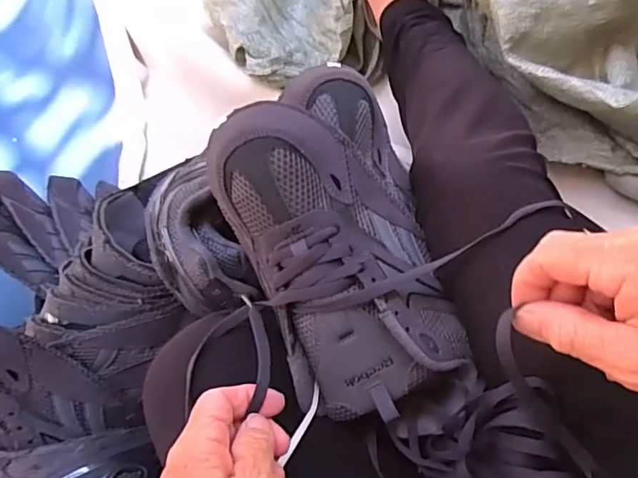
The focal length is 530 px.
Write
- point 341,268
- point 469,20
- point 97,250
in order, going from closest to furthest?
point 341,268 → point 97,250 → point 469,20

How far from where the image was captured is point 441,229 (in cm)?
35.9

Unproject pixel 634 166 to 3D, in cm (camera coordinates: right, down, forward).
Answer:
(37.4, -8.5, 60.6)

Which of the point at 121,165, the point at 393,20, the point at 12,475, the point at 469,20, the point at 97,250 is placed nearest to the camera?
the point at 12,475

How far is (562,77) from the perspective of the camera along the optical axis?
55.8 cm

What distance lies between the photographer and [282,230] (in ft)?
1.11

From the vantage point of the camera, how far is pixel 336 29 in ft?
2.22

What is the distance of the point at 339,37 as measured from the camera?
66.6 centimetres

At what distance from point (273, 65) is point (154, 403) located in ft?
1.45

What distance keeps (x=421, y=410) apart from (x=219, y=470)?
17.7 cm

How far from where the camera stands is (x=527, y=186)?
1.152 ft

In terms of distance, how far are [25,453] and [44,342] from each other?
0.09 m

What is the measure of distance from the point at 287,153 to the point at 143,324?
229mm

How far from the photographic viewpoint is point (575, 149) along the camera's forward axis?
62.7 cm

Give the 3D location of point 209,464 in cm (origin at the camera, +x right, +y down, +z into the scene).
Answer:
(-5.1, 10.8, 25.3)

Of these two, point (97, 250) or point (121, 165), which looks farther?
point (121, 165)

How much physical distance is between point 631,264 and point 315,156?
7.77 inches

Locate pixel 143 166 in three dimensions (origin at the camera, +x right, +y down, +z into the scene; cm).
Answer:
(-24.9, -10.2, 81.0)

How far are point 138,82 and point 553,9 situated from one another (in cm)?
57.3

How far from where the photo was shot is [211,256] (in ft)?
1.37

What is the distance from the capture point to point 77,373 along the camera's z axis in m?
0.46

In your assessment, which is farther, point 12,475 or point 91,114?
point 91,114

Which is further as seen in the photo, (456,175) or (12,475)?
(12,475)
